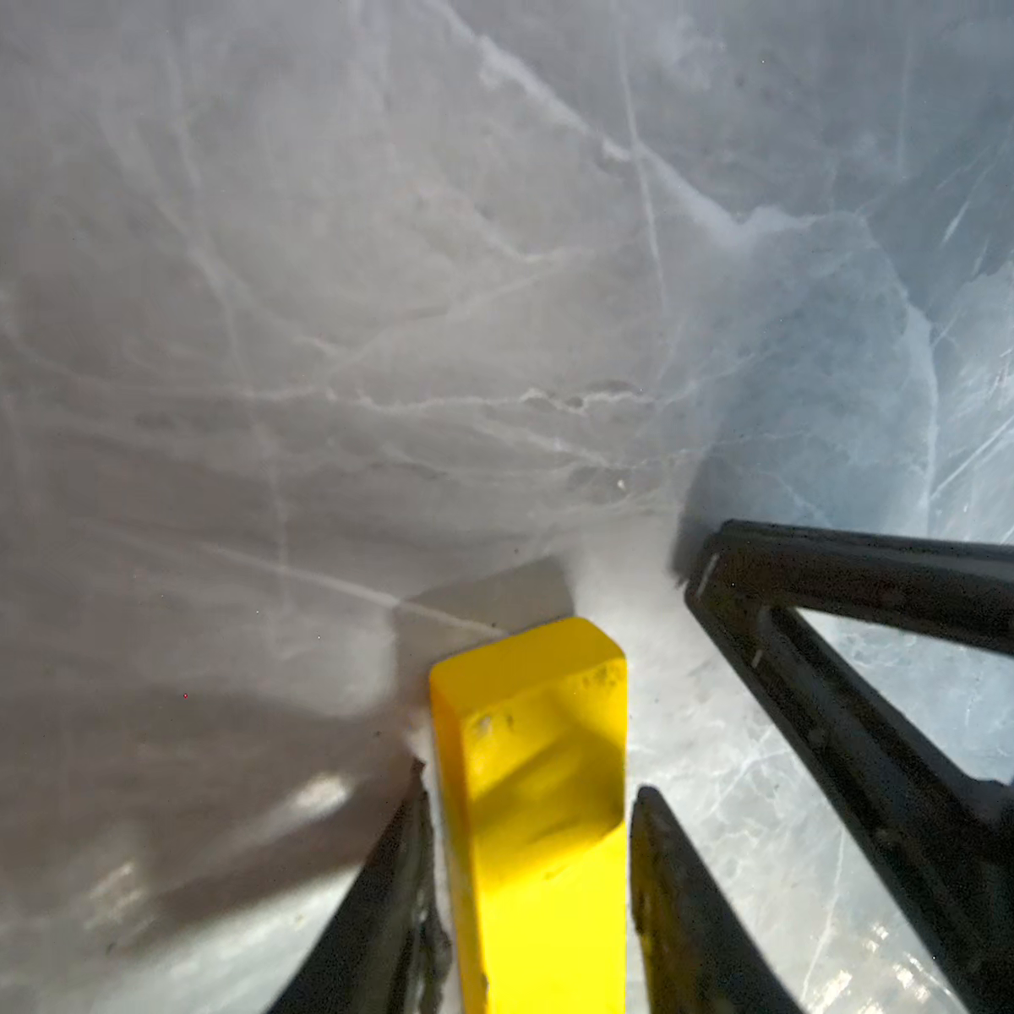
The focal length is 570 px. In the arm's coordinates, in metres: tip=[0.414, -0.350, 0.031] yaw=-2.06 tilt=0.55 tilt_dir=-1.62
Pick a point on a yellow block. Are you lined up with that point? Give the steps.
Yellow block: pixel (529, 699)
Going straight down, the gripper lands at: (538, 820)
Gap right in the picture ≈ -0.003 m
Gap up in the picture ≈ 0.025 m
Picture right, in the arm's axes = (cos(yaw), sin(yaw)) = (cos(-2.06), sin(-2.06)) = (-0.470, -0.883)
Picture up, in the arm's axes = (-sin(yaw), cos(yaw)) = (0.883, -0.470)
Move = gap right · picture right + gap up · picture up = -0.003 · (-0.470, -0.883) + 0.025 · (0.883, -0.470) = (0.023, -0.009) m
Goal = tip + move = (0.414, -0.350) + (0.023, -0.009) = (0.437, -0.359) m
Distance to move = √(0.023² + (-0.009)²) = 0.025 m
Lined up (within 0.02 m)? 0.025 ≥ 0.02, so no
